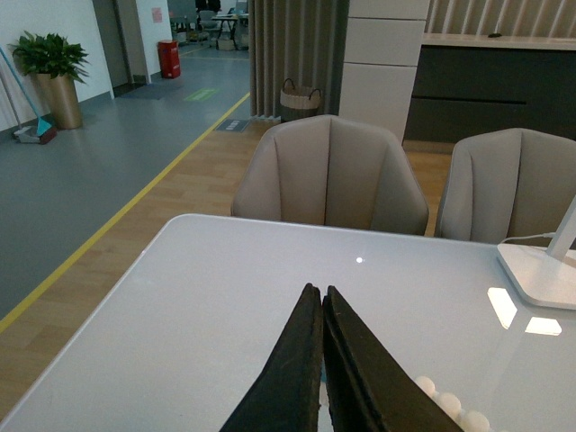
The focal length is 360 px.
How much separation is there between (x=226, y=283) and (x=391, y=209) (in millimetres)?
430

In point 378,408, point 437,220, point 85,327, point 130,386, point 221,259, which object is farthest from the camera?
point 437,220

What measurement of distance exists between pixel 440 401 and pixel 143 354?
0.388 m

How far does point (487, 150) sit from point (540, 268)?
0.920 ft

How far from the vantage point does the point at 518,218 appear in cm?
80.6

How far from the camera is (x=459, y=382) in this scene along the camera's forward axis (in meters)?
0.465

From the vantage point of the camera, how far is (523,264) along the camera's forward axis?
0.654 metres

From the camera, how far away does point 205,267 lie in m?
0.670

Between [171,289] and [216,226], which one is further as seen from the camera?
[216,226]

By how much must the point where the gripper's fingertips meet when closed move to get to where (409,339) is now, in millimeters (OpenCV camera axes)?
(174, 155, 430)

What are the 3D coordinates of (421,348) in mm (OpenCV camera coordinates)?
(195, 184, 517)

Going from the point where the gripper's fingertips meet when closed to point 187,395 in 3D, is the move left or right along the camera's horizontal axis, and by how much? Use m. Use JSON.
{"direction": "left", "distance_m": 0.133}

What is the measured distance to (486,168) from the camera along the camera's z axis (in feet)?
2.580

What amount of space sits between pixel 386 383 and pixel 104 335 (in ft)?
1.832

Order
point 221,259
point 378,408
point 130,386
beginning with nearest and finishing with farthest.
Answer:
point 378,408
point 130,386
point 221,259

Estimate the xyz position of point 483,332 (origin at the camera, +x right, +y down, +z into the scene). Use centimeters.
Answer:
(30.1, 17.1, 54.6)

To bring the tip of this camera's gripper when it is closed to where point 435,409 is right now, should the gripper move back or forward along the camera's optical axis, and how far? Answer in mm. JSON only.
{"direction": "back", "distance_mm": 42}

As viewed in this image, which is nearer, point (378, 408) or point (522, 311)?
point (378, 408)

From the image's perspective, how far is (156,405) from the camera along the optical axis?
17.06 inches

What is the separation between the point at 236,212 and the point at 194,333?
39.4 centimetres

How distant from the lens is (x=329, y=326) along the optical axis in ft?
0.267

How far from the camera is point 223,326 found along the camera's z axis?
0.547 m

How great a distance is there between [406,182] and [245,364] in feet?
1.760

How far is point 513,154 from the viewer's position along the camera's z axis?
0.791 m

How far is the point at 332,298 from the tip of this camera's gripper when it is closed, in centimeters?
1.0

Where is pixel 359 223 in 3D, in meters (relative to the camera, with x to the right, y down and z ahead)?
(0.182, 0.006, 0.907)
